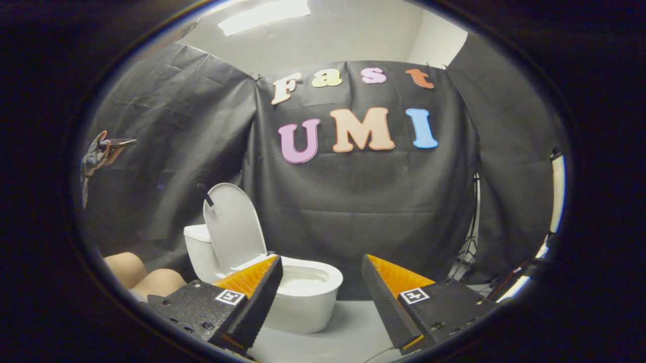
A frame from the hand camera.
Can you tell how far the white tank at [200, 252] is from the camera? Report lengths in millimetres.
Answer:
467
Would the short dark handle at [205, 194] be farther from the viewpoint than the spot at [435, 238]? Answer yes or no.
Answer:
No
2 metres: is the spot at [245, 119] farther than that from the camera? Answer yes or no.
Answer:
No
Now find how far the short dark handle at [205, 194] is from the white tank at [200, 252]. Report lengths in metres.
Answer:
0.299
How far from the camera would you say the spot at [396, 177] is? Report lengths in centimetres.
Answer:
80.3
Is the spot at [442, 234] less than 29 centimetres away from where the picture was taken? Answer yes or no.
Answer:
No
